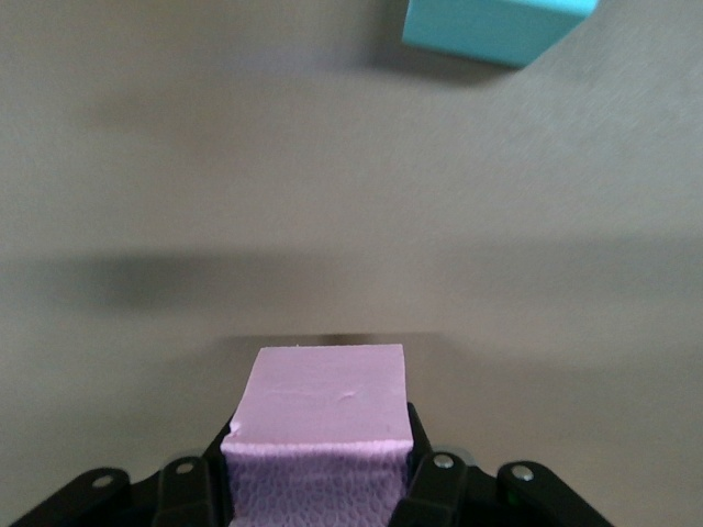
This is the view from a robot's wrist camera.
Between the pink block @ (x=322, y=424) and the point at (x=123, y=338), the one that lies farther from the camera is the point at (x=123, y=338).
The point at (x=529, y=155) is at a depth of 20.1 centimeters.
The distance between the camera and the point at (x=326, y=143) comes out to 20.6 centimeters.
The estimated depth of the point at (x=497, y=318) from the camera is 21.5 centimeters.
